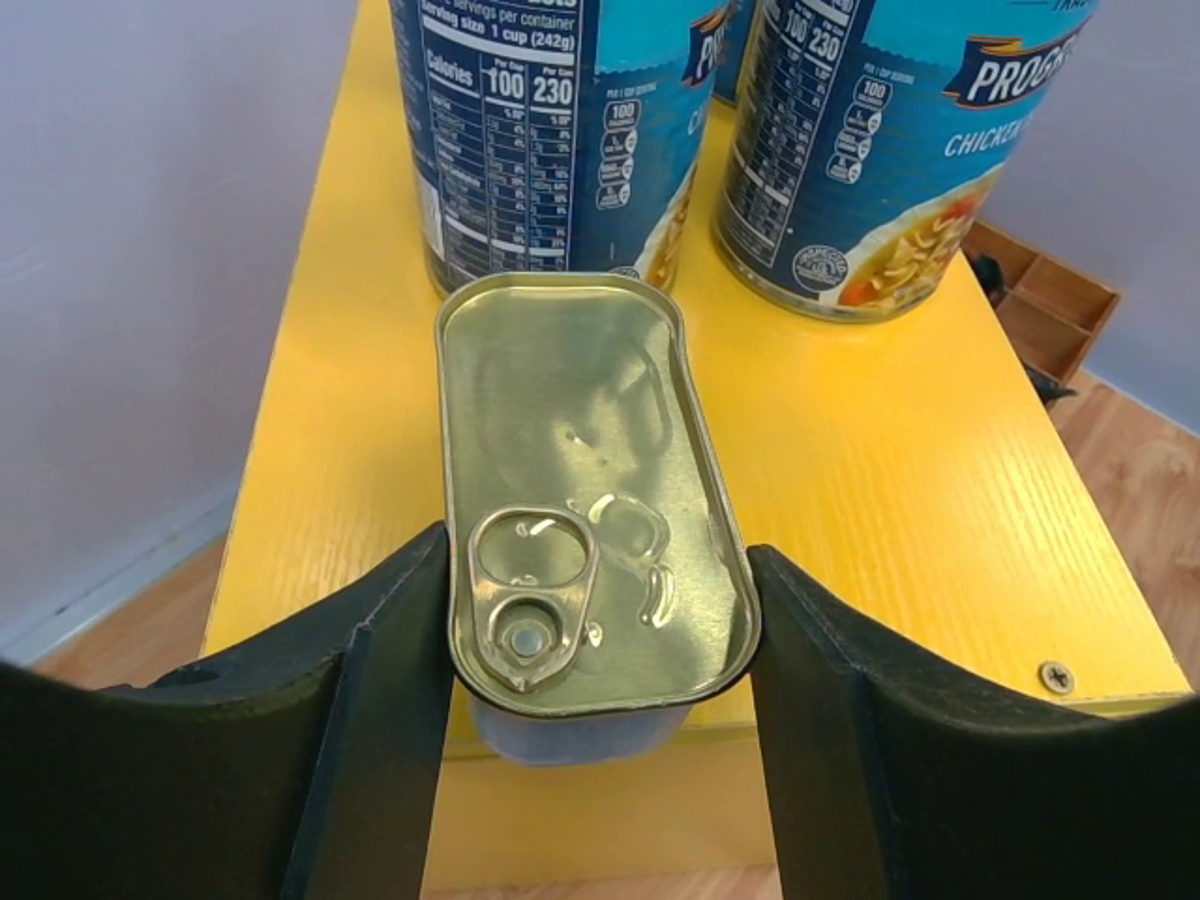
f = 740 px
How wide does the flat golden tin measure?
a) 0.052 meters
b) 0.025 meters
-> a
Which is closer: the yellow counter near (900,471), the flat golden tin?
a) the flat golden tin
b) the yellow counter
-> a
